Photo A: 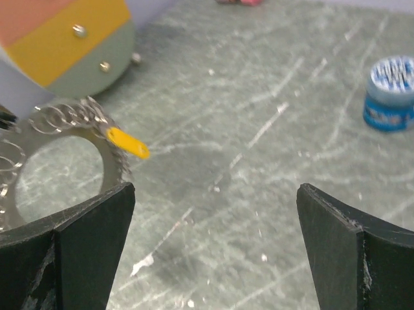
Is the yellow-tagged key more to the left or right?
left
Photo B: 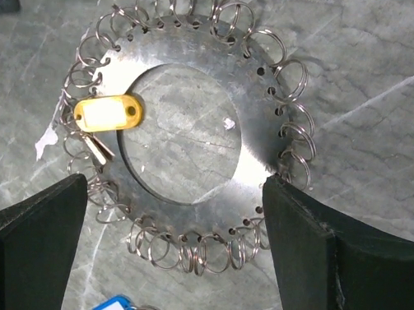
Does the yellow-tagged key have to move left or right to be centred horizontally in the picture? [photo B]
right
